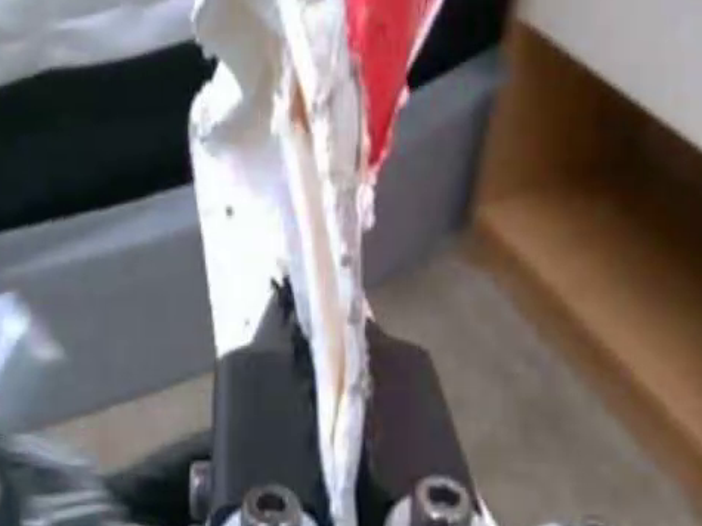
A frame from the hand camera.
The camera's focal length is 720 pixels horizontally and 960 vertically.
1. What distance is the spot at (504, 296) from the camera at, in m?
The spot at (504, 296) sits about 1.006 metres away.
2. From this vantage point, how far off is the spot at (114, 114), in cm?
Close to 69.8 centimetres.
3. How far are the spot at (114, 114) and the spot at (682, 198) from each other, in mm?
Around 777 millimetres.
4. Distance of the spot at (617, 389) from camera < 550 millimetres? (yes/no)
no
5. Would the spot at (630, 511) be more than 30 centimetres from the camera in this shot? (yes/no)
yes
